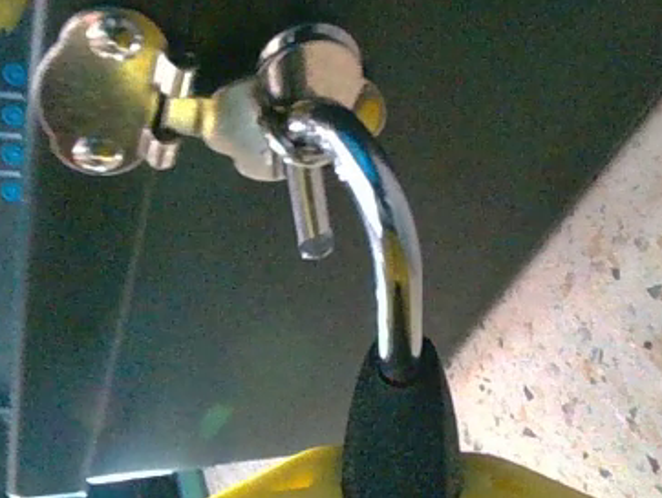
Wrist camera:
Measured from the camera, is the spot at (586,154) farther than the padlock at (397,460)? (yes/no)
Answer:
yes
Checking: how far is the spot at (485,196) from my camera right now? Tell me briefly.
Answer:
Somewhere near 11.6 centimetres.
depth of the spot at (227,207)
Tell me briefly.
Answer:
Close to 10.2 centimetres.
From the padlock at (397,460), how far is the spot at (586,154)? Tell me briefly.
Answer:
Just about 6.1 centimetres.
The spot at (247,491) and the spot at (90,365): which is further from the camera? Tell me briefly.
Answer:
The spot at (90,365) is further.
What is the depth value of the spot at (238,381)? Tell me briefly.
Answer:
Estimated at 14.1 centimetres.
